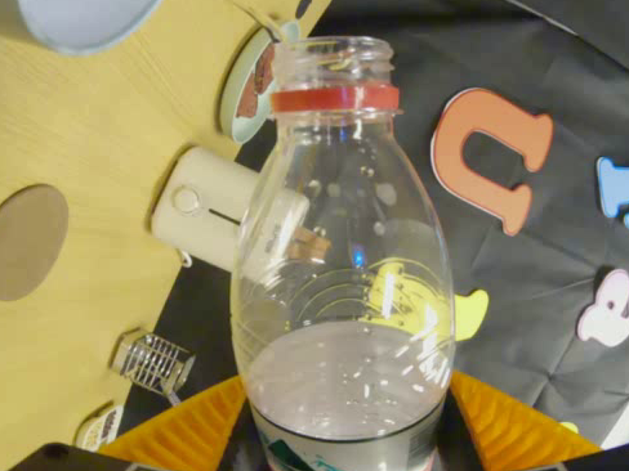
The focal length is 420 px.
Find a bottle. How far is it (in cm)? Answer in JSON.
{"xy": [344, 330], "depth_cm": 8.8}
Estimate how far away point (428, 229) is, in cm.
9.7
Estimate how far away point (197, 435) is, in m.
0.090
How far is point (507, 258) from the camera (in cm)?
92.8
